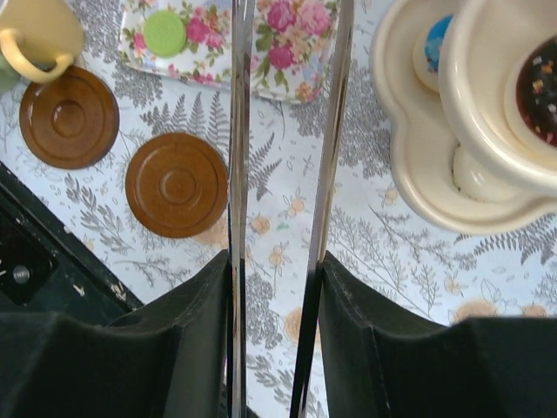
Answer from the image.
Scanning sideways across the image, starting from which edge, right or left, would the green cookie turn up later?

right

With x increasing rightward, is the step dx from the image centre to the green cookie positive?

no

